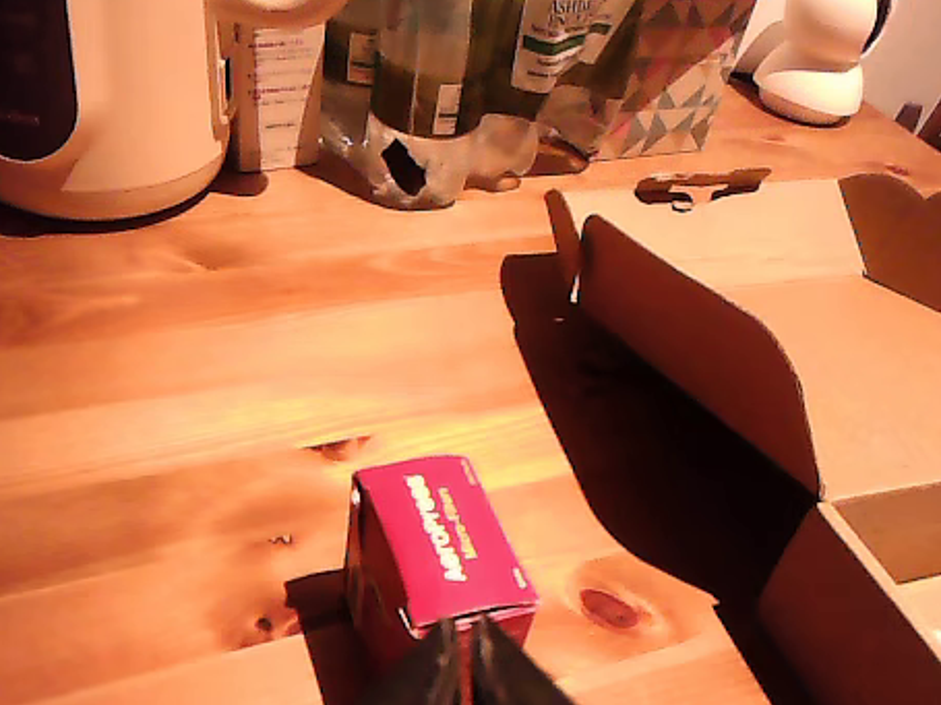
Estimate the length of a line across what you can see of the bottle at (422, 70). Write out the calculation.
True span ~ 4.9 cm
Endpoints: (375, 68), (463, 73)
Span in pixels = sqrt((463 - 375)**2 + (73 - 68)**2) = 88 px
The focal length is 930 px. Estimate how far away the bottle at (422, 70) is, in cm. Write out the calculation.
Distance from the camera = focal length * true span / span in pixels = 930 * 4.9 / 88 = 51.8 cm
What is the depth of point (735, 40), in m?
0.601
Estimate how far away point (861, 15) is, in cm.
67.8
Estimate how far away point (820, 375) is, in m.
0.440
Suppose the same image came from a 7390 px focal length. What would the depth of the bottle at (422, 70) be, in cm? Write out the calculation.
Distance from the camera = focal length * true span / span in pixels = 7390 * 4.9 / 88 = 411.5 cm
